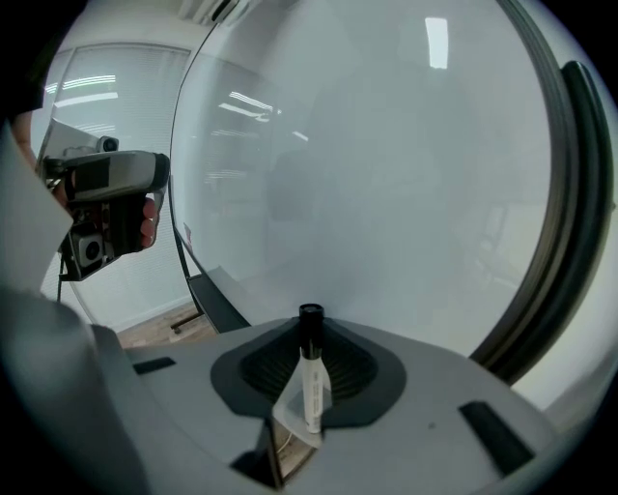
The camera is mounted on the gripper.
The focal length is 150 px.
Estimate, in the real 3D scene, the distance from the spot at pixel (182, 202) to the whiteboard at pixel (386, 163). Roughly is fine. approx. 23 in
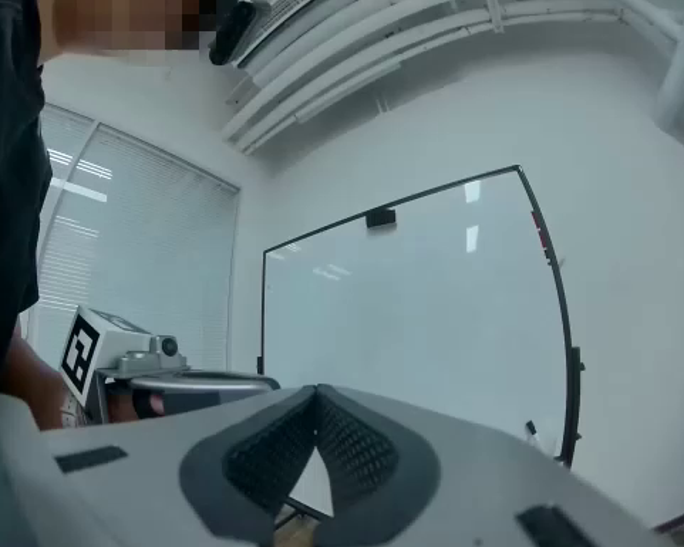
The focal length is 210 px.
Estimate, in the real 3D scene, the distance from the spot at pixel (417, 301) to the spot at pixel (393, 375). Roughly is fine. approx. 10 in
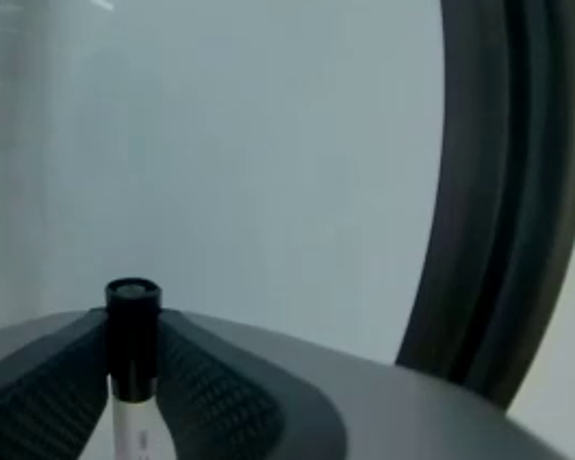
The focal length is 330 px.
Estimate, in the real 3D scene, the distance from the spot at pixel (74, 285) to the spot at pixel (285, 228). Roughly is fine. approx. 5 in
